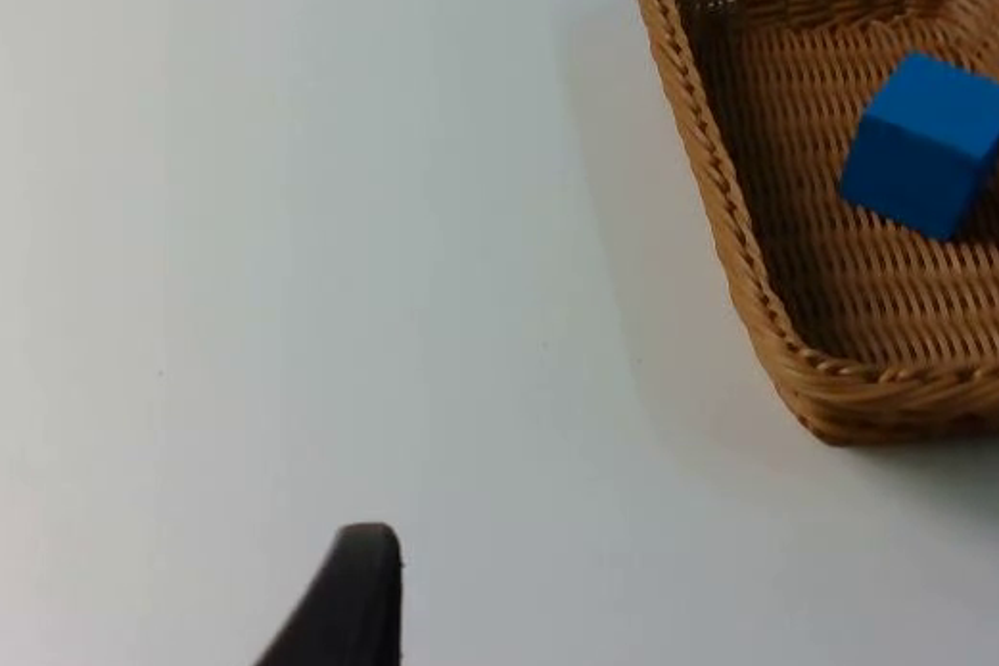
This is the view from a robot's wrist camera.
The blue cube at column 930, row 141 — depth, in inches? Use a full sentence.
The distance from the camera to the blue cube at column 930, row 141 is 19.4 in.
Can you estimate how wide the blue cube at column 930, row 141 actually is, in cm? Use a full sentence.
Width-wise, the blue cube at column 930, row 141 comes in at 5.7 cm.
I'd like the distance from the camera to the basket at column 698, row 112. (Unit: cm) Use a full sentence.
From where the picture was taken, the basket at column 698, row 112 is about 51.6 cm away.
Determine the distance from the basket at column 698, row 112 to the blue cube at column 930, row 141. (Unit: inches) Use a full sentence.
In the real scene, the basket at column 698, row 112 and the blue cube at column 930, row 141 are separated by 3.7 in, point to point.
